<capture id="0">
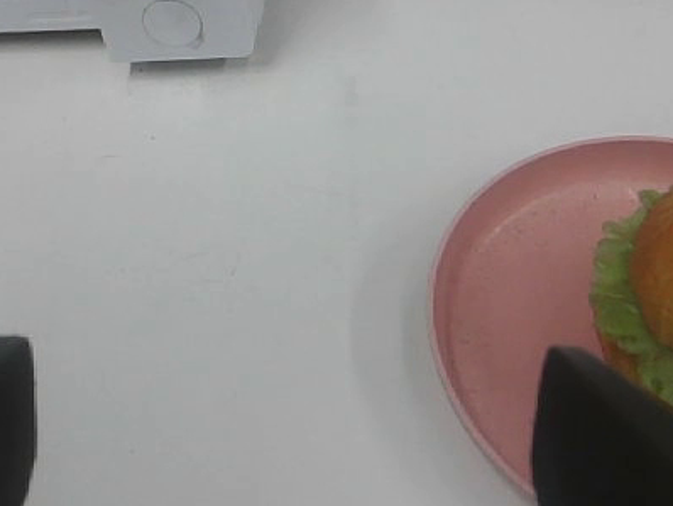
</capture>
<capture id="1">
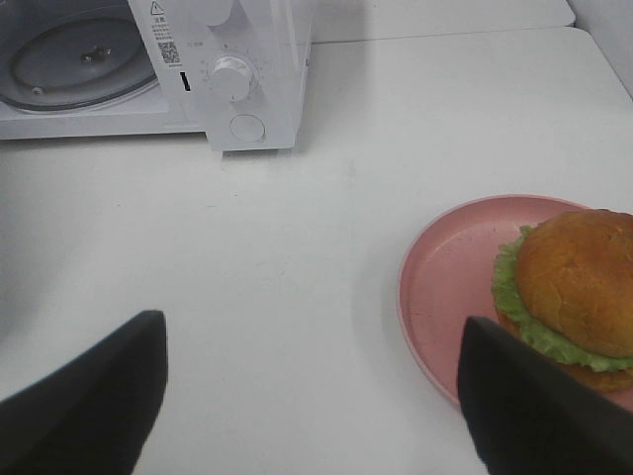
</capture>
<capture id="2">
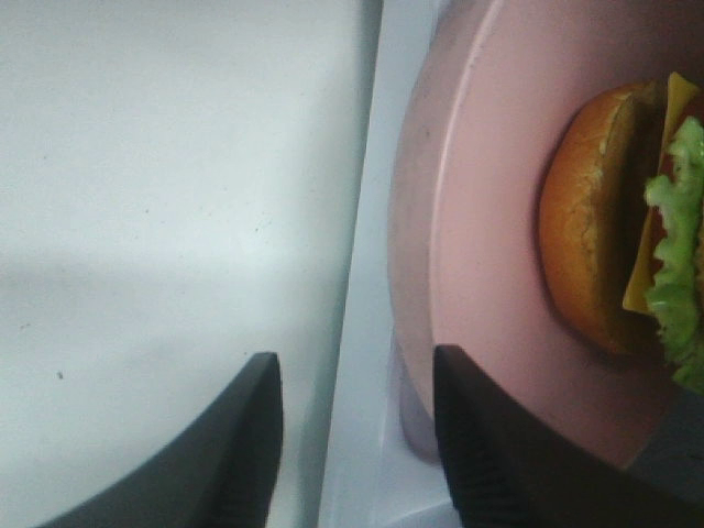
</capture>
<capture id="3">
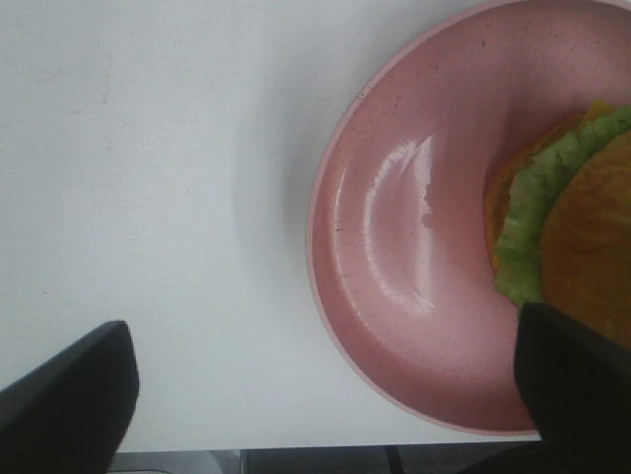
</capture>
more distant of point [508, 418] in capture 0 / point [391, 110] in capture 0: Point [391, 110] in capture 0
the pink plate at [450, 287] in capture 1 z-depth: 39 centimetres
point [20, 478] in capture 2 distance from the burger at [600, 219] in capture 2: 20 centimetres
